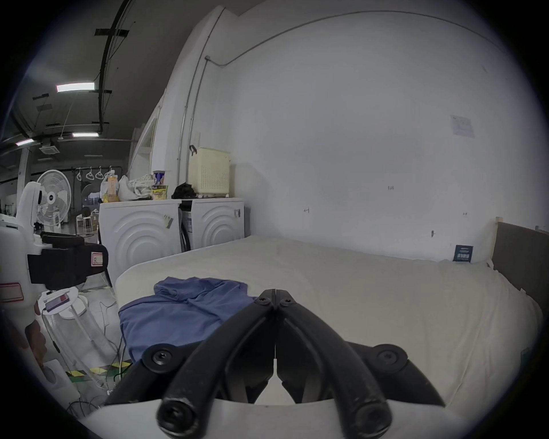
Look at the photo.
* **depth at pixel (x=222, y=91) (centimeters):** 190
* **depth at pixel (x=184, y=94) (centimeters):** 156
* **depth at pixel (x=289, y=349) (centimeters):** 7
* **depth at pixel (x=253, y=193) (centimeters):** 165
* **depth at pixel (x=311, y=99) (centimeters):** 117
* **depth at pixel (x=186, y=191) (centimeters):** 128
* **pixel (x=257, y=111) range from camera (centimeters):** 153
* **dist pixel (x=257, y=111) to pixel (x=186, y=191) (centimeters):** 114
